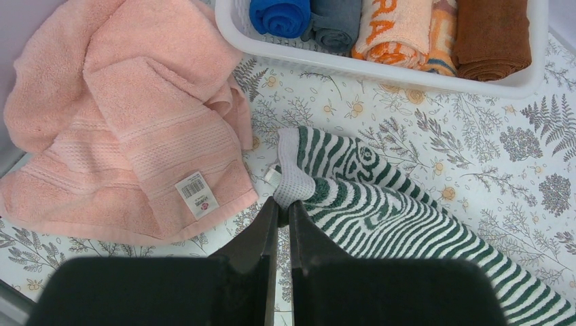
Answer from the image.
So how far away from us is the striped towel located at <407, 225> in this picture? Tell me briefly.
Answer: Around 34.2 cm.
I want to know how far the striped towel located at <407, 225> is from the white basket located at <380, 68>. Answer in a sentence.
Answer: It comes to 18.3 cm.
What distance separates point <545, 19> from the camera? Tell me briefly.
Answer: Around 31.8 cm.
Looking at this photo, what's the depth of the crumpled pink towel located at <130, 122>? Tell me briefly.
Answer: Roughly 28.4 cm.
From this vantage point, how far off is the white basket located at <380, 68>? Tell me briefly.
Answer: Approximately 27.7 cm.
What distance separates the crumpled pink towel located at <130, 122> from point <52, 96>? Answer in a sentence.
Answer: It's about 7.3 cm.
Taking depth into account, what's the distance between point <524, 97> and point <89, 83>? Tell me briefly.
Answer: About 44.0 cm.
